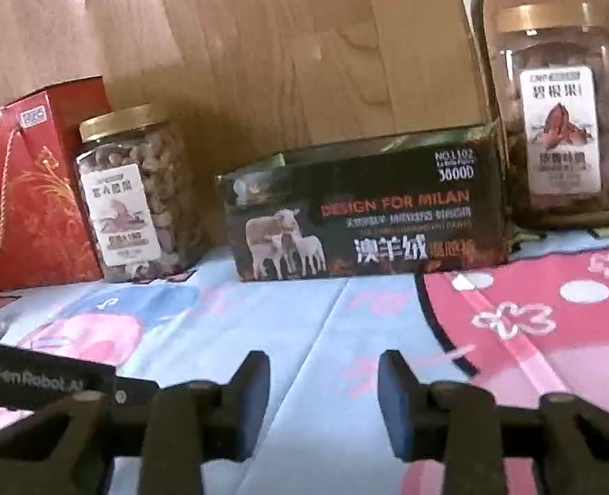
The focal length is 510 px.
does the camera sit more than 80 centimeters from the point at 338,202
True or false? false
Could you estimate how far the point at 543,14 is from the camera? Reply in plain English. The camera sees the point at 543,14 at a depth of 33.2 centimeters.
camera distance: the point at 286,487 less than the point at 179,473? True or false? false
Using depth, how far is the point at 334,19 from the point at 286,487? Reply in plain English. The distance from the point at 334,19 to the point at 286,487 is 42.6 centimeters.
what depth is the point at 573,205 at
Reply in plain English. As far as I can tell, the point at 573,205 is 35.4 centimeters from the camera.
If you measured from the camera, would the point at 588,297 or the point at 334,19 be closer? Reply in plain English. Between the point at 588,297 and the point at 334,19, the one more in the foreground is the point at 588,297.
